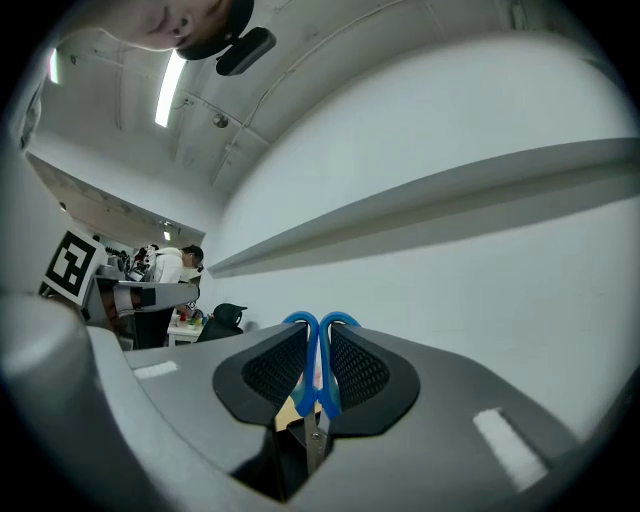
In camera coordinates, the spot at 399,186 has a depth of 405mm.
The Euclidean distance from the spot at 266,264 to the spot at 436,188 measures 1083mm.
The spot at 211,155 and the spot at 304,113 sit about 1819mm from each other.
